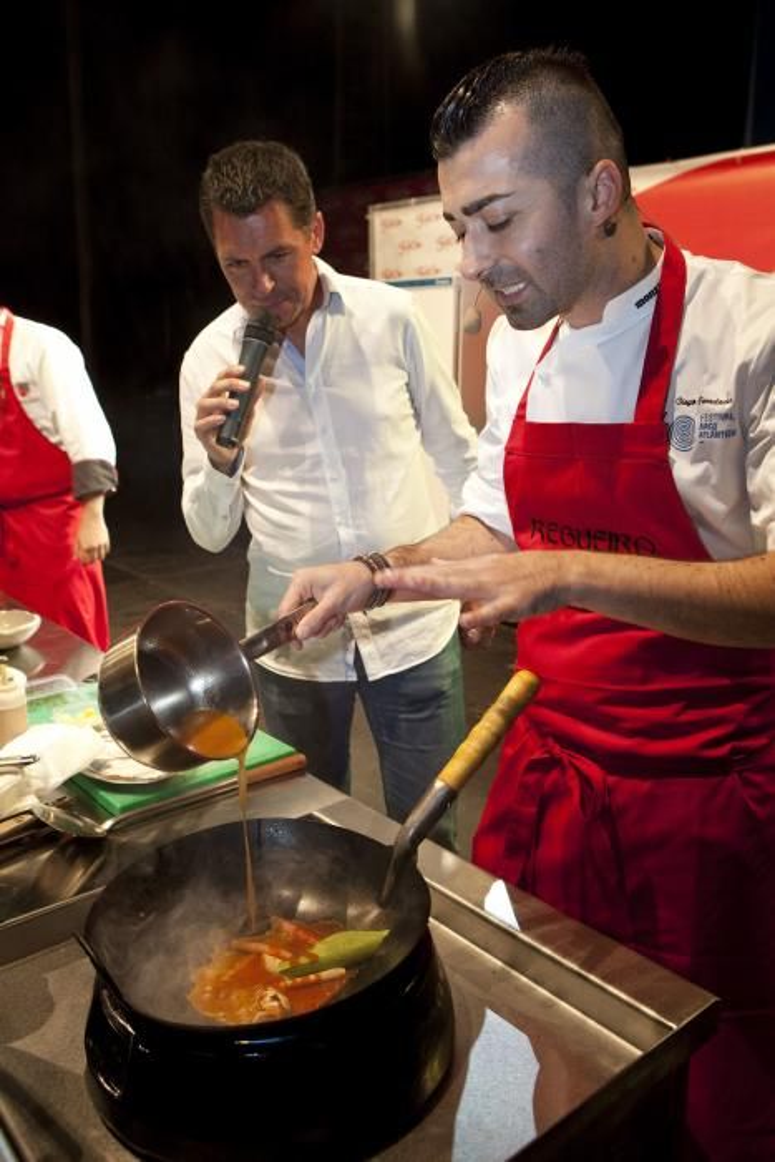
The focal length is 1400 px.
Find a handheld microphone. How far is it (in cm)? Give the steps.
Position in the image: (251, 374)
Opposite edges: (228, 447), (268, 311)
Apparent size = √((268 - 228)² + (447 - 311)²) = 142 px
Actual size ≈ 19.7 cm
Depth = focal length × actual size / apparent size = 1400 × 19.7 / 142 = 194.2 cm
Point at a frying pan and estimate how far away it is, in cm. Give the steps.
Position in the image: (284, 877)
Opposite edges: (95, 963), (536, 688)
Apparent size = √((536 - 95)² + (963 - 688)²) = 520 px
Actual size ≈ 52.7 cm
Depth = focal length × actual size / apparent size = 1400 × 52.7 / 520 = 141.9 cm
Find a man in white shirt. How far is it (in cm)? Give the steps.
Position in the image: (326, 470)
Opposite edges: (256, 141), (395, 814)
Apparent size = √((395 - 256)² + (814 - 141)²) = 687 px
Actual size ≈ 112.1 cm
Depth = focal length × actual size / apparent size = 1400 × 112.1 / 687 = 228.4 cm
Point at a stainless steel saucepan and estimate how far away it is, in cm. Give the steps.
Position in the image: (185, 686)
Opposite edges: (112, 734), (314, 603)
Apparent size = √((314 - 112)² + (734 - 603)²) = 241 px
Actual size ≈ 27.7 cm
Depth = focal length × actual size / apparent size = 1400 × 27.7 / 241 = 160.9 cm
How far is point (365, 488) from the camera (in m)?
2.28
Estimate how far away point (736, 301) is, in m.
1.58
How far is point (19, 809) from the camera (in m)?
1.59
